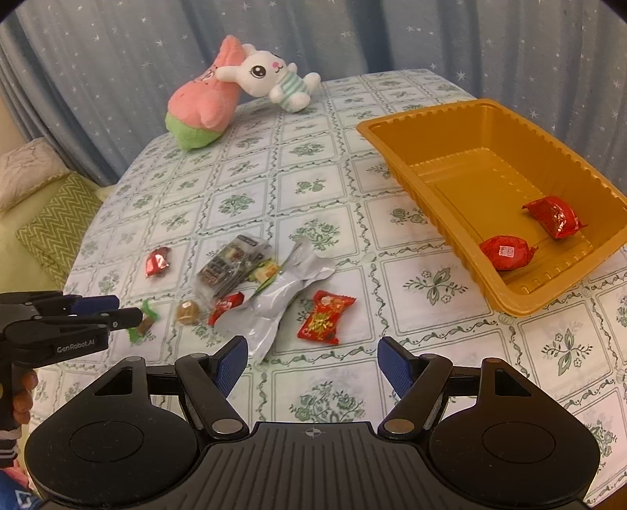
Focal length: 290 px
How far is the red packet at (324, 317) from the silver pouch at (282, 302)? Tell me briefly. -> Around 0.038 m.
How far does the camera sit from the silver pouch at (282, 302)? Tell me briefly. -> Close to 0.237 m.
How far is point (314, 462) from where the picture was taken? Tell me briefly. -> That's 0.047 m.
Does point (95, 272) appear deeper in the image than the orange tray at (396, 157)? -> Yes
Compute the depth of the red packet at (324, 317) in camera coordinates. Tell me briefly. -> I'd say 0.223 m.
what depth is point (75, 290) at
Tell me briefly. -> I'd say 0.361 m.
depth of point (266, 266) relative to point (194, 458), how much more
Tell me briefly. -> Estimated 0.232 m.
